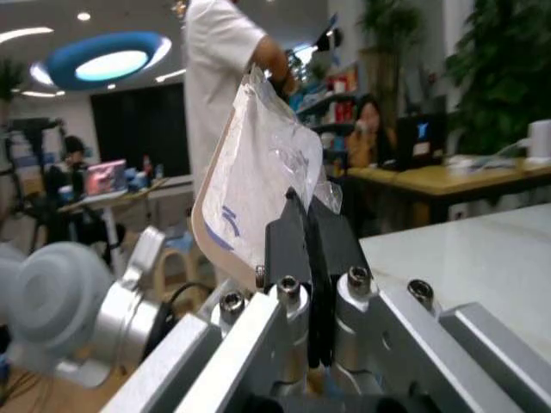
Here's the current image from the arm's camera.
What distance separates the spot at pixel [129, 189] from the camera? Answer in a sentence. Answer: Its depth is about 2.6 metres.
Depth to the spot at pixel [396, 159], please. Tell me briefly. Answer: Around 1.8 metres.
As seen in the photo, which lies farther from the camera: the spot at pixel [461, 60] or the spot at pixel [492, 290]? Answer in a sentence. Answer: The spot at pixel [461, 60], it's more distant.
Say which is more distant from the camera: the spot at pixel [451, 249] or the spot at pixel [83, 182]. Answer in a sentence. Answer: The spot at pixel [83, 182] is deeper.
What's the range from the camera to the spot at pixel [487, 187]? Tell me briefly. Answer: 1.3 metres, roughly.
